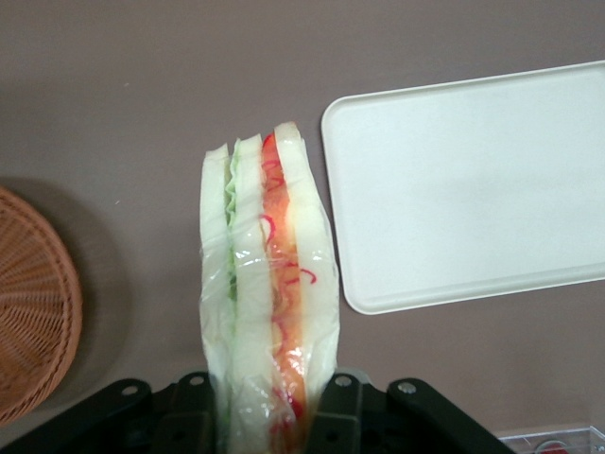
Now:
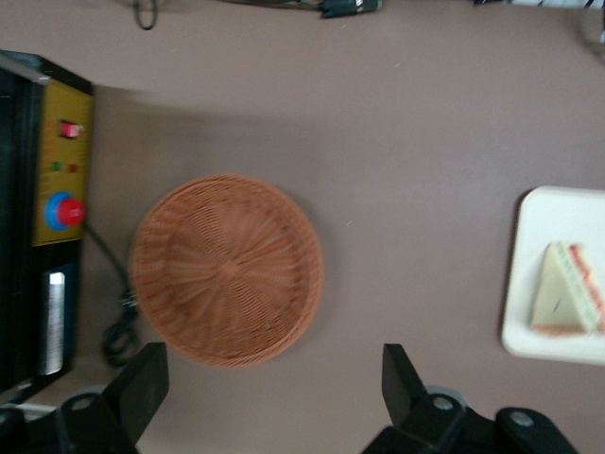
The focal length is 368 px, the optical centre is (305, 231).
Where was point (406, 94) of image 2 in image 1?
[141, 18]
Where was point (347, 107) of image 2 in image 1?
[71, 52]
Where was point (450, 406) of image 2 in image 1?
on the gripper
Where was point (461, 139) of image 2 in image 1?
[228, 61]
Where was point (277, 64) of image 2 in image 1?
out of view
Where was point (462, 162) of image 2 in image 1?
[237, 89]
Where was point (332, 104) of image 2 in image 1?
[50, 53]
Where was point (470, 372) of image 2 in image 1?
hidden
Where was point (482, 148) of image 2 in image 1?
[256, 65]
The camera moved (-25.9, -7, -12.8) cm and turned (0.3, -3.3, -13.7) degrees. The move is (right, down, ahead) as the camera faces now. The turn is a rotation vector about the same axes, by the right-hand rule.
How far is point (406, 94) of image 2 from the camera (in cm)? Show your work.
Same point in image 1: (141, 18)
Lens distortion: small
With the camera's turn undone = (141, 18) rotated by (-0.3, 3.3, 13.7) degrees = (219, -5)
Shift in x = 219 - 406 = -187 px
Pixels from centre = 219 - 305 = -86 px
Depth = (focal length * move right - pixels from centre * move ahead) / shift = (368 * (-25.9) - (-86) * (-12.8)) / (-187) = (-9531.2 - 1100.8) / (-187) = -10632 / (-187) = 56.9 cm
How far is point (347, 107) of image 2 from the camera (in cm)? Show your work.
Same point in image 1: (71, 52)
Lens distortion: small
With the camera's turn undone = (71, 52) rotated by (-0.3, 3.3, 13.7) degrees = (147, 14)
Shift in x = 147 - 347 = -200 px
Pixels from centre = 147 - 305 = -158 px
Depth = (focal length * move right - pixels from centre * move ahead) / shift = (368 * (-25.9) - (-158) * (-12.8)) / (-200) = (-9531.2 - 2022.4) / (-200) = -11553.6 / (-200) = 57.8 cm
